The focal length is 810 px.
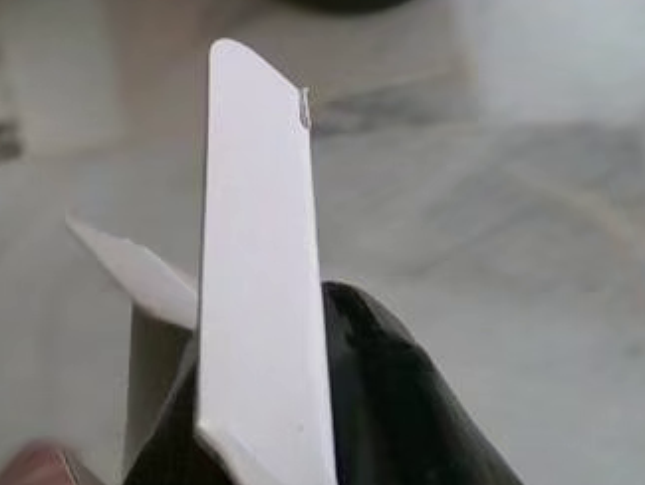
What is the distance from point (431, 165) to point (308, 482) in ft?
2.231

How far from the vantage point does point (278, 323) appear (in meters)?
0.069

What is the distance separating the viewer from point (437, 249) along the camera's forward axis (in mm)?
701

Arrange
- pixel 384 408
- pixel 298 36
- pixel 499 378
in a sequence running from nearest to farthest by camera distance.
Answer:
pixel 384 408 → pixel 499 378 → pixel 298 36

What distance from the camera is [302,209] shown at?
82 millimetres

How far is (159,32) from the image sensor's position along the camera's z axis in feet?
2.612

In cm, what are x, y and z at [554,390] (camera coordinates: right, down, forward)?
(18.4, 11.8, 66.3)

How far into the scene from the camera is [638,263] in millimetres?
688

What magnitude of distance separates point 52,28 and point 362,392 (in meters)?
0.820

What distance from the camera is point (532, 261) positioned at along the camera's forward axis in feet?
2.272

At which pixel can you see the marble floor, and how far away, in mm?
(622, 183), 713 mm

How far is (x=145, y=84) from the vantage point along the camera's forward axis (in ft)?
2.572

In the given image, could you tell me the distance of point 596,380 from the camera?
66.4 cm

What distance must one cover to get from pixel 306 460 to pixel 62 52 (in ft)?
2.648

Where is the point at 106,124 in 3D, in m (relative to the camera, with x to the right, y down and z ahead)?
(-0.213, -0.117, 0.776)

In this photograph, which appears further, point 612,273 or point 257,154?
point 612,273

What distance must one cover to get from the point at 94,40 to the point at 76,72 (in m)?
0.038

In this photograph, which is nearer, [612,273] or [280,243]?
[280,243]
